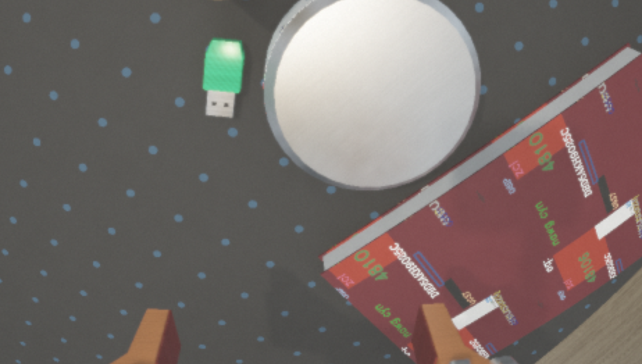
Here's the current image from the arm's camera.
Q: Distance of the USB stick located at (223,75) relative to the can located at (370,84)? Tell me briefly.
A: Estimated: 63 millimetres.
Q: Distance of the book located at (523,217) relative to point (626,32)? Tell me briefly.
A: Estimated: 116 millimetres.
Q: Distance of point (95,320) relative to point (182,256)? Tell me briefly.
A: Estimated: 86 millimetres.
Q: Distance of point (577,125) relative to point (227,299)? Tell me briefly.
A: Estimated: 214 millimetres.
Q: Distance of point (280,216) relative to point (599,200)? Tell me briefly.
A: Estimated: 179 millimetres.
